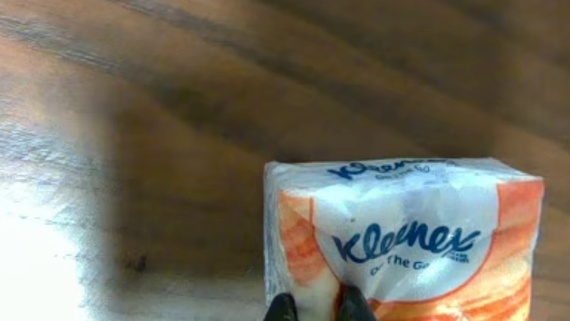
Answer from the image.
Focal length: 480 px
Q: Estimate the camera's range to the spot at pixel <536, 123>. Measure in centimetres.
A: 11.7 cm from the camera.
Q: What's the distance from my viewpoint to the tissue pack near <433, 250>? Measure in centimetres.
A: Around 10.1 cm.
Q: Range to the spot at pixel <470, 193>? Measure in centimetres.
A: About 10.1 cm.
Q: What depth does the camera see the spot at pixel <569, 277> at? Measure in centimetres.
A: The depth is 12.8 cm.
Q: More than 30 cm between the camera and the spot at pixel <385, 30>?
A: No
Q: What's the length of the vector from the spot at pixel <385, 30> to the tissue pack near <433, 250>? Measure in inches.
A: Just about 1.9 in.
